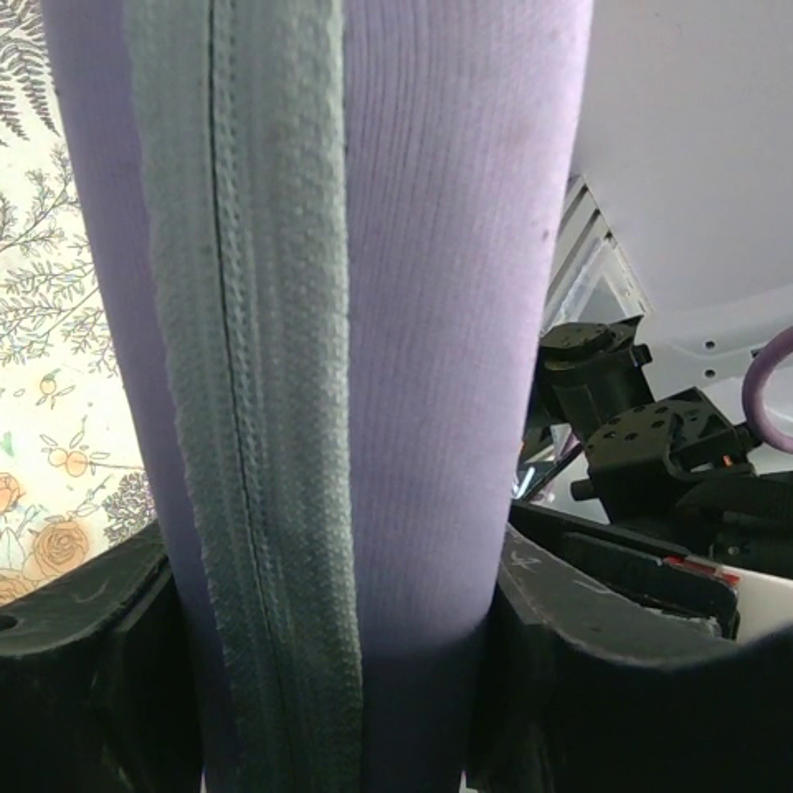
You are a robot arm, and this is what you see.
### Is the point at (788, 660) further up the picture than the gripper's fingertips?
no

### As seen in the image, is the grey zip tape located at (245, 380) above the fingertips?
yes

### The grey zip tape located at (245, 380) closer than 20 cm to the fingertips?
yes

